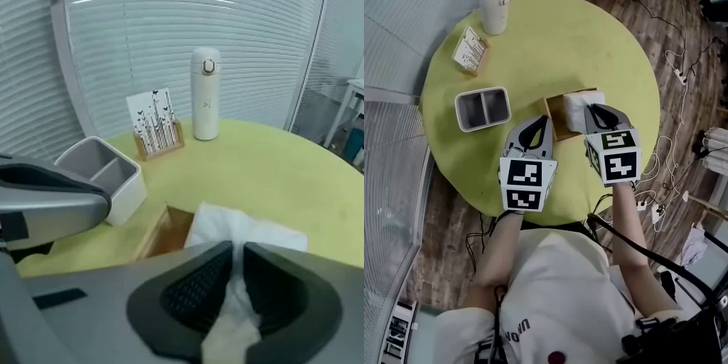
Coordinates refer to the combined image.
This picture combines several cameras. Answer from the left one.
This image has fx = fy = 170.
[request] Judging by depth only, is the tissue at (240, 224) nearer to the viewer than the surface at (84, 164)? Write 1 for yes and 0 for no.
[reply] 1
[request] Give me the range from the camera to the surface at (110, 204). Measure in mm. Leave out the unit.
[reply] 137
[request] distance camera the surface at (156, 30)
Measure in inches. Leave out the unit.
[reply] 15.1
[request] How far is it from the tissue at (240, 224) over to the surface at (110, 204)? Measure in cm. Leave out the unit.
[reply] 10.2
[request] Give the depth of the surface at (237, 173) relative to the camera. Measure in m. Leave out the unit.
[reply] 0.315
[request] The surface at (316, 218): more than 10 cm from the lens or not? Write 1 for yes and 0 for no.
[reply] 1
